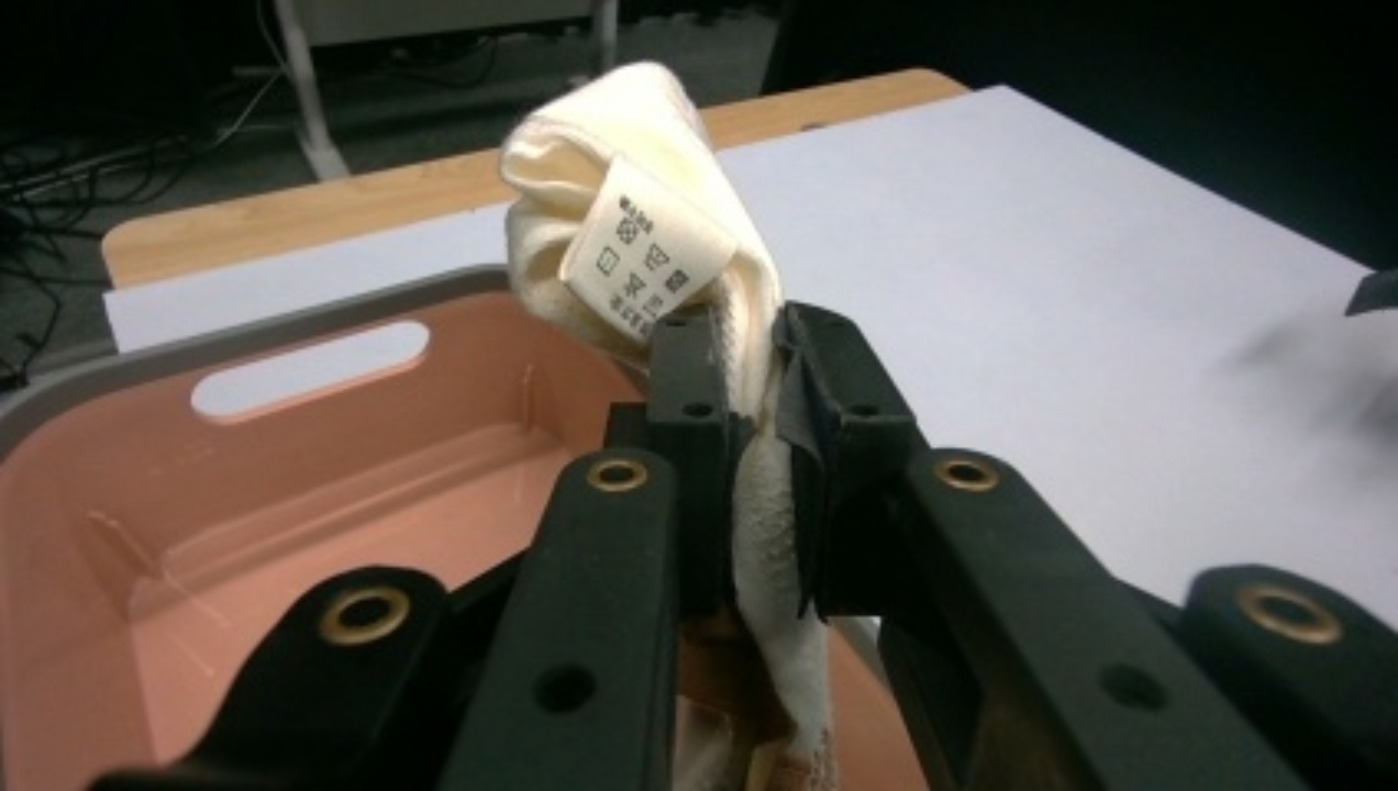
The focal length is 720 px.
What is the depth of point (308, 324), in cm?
25.3
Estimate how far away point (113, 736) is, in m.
0.215
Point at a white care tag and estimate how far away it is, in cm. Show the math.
Pixel: (654, 252)
Endpoints: (598, 307), (681, 196)
Apparent size = sqrt((681 - 598)^2 + (307 - 196)^2) = 139 px
True size: about 2.0 cm
Distance from the camera = focal length * true size / apparent size = 720 * 2.0 / 139 = 10.4 cm
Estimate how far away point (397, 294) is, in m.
0.269
